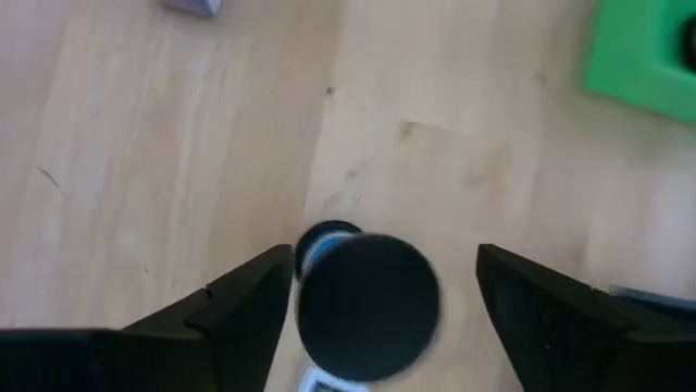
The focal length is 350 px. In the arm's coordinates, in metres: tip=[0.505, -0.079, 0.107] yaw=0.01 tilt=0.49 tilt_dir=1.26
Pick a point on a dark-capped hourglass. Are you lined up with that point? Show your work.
Dark-capped hourglass: at (367, 308)
Spot straight below the gripper: (383, 257)
Offset right in the image ≈ -0.006 m
Offset up in the image ≈ -0.015 m
Image right, in the arm's axes = (cos(yaw), sin(yaw)) = (cos(0.01), sin(0.01)) = (1.000, 0.010)
Image up, in the arm's axes = (-sin(yaw), cos(yaw)) = (-0.010, 1.000)
Move = offset right * image right + offset up * image up = -0.006 * (1.000, 0.010) + (-0.015) * (-0.010, 1.000) = (-0.006, -0.015) m
Target = tip + move = (0.505, -0.079) + (-0.006, -0.015) = (0.499, -0.094) m
Length of the move = sqrt((-0.006)^2 + (-0.015)^2) = 0.016 m
Lined up (within 0.02 m)? 0.016 < 0.02, so yes
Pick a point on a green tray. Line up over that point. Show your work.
Green tray: at (642, 54)
Spot straight below the gripper: (383, 257)
Offset right in the image ≈ 0.160 m
Offset up in the image ≈ 0.105 m
Image right, in the arm's axes = (cos(yaw), sin(yaw)) = (cos(0.01), sin(0.01)) = (1.000, 0.010)
Image up, in the arm's axes = (-sin(yaw), cos(yaw)) = (-0.010, 1.000)
Move = offset right * image right + offset up * image up = 0.160 * (1.000, 0.010) + 0.105 * (-0.010, 1.000) = (0.159, 0.107) m
Target = tip + move = (0.505, -0.079) + (0.159, 0.107) = (0.664, 0.028) m
Length of the move = sqrt(0.159^2 + 0.107^2) = 0.192 m
Lined up before moving (within 0.02 m)? 0.192 >= 0.02, so no
